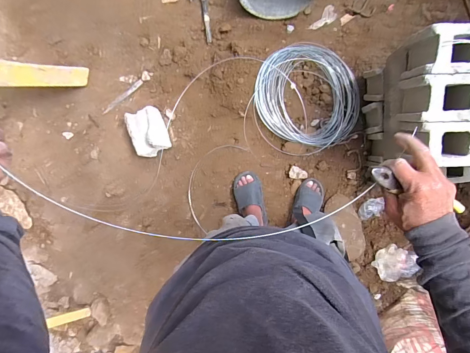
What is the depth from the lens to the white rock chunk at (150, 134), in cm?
134.3
